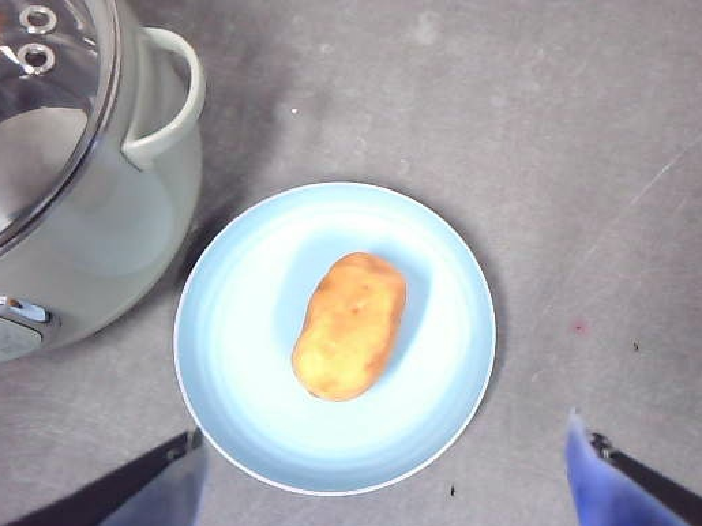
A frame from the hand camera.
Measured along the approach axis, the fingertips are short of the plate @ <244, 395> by 24 centimeters.
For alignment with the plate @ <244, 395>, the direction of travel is left.
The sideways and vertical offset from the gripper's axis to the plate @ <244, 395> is 9 centimeters to the left and 11 centimeters down.
